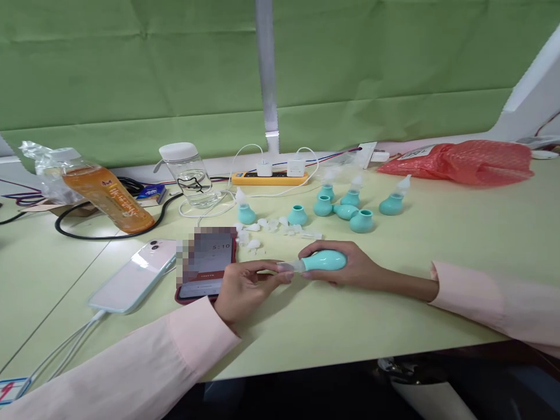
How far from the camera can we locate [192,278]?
261 mm

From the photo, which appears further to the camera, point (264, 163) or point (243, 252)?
point (264, 163)

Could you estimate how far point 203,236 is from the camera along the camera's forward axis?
329 mm

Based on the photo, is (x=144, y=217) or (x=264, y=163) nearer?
(x=144, y=217)

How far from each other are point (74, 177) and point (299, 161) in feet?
1.43

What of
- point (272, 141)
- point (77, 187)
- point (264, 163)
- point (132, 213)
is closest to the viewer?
point (77, 187)

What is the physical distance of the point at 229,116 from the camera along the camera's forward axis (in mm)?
496

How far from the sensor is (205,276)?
10.38 inches

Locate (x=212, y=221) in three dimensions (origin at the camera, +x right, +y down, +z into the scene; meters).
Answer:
(-0.144, 0.033, 0.384)

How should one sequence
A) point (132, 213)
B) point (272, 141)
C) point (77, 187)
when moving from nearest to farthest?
point (77, 187) → point (132, 213) → point (272, 141)

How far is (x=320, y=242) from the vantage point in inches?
9.72

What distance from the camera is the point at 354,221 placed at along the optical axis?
343 mm

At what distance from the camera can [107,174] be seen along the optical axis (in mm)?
285

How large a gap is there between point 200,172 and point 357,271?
1.277 ft

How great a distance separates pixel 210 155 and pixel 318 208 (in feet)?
1.29

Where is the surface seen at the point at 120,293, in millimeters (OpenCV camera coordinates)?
(-229, 158, 245)

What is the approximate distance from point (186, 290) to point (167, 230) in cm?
18.6

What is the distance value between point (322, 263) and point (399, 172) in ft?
1.56

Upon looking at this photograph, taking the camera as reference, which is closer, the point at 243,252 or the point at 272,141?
the point at 243,252

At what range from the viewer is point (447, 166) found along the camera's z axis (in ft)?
1.58

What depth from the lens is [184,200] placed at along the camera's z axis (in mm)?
465

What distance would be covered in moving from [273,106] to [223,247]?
1.790ft

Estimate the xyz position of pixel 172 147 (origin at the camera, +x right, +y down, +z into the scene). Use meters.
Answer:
(-0.203, -0.156, 0.333)
